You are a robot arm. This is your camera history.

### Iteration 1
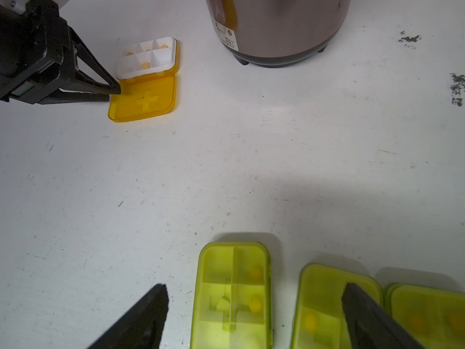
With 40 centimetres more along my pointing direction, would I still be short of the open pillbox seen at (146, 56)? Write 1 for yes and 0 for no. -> 0

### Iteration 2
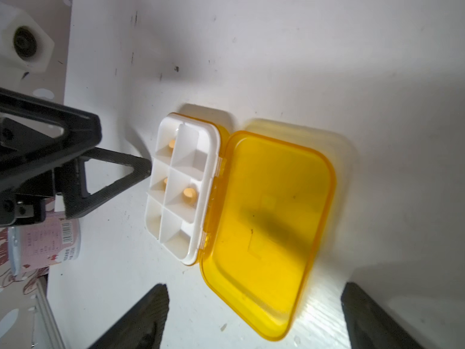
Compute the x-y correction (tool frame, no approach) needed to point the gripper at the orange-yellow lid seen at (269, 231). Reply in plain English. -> Needs 0.7 centimetres to the right and 0.7 centimetres up to point at the orange-yellow lid seen at (269, 231).
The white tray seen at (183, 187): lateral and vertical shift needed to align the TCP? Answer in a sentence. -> Move the gripper 5.5 centimetres to the left and 1.5 centimetres up.
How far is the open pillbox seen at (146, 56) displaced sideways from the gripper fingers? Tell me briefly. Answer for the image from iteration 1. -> Should be 17.0 centimetres to the left.
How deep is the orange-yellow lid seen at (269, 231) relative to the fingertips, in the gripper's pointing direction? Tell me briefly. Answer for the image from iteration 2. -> Around 3.4 centimetres to go.
